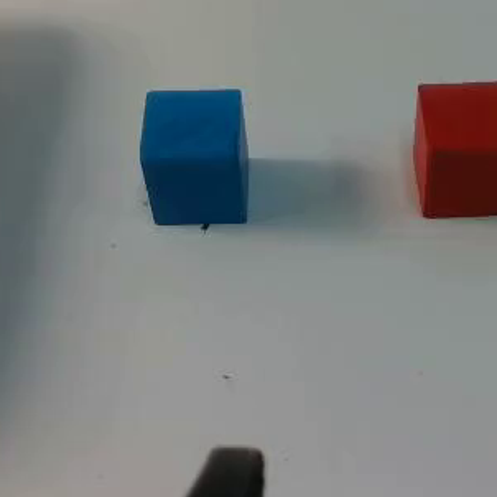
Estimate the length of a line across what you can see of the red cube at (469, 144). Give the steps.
Real size ≈ 6.9 cm
Endpoints: (467, 82), (473, 215)
Size in the image = sqrt((473 - 467)^2 + (215 - 82)^2) = 133 px
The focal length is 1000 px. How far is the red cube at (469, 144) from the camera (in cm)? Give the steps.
Distance = focal length * real size / size in the image = 1000 * 6.9 / 133 = 51.9 cm
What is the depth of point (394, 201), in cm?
53.5
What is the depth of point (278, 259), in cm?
51.2
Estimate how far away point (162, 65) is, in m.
0.62
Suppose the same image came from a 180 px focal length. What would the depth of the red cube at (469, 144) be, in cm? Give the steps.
Distance = focal length * real size / size in the image = 180 * 6.9 / 133 = 9.3 cm
